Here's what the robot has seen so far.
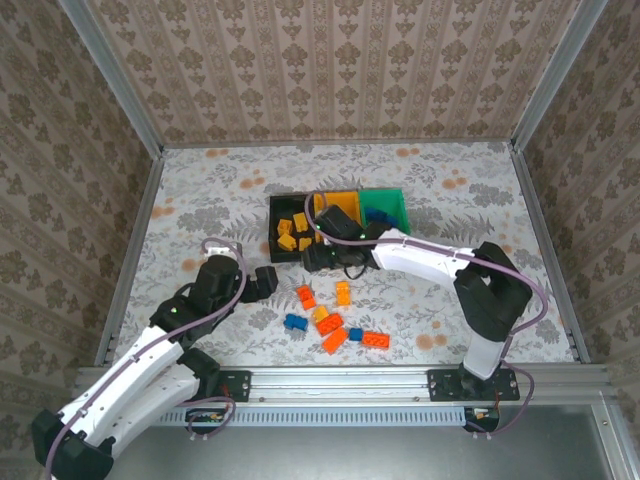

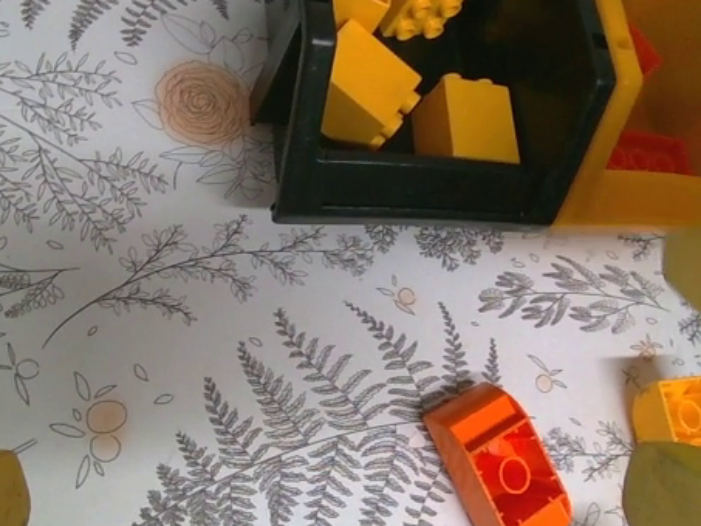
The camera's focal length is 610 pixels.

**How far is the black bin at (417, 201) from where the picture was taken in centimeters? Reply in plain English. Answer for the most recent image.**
Estimated at 22.9 centimetres.

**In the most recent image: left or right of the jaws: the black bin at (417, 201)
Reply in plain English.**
Should be right.

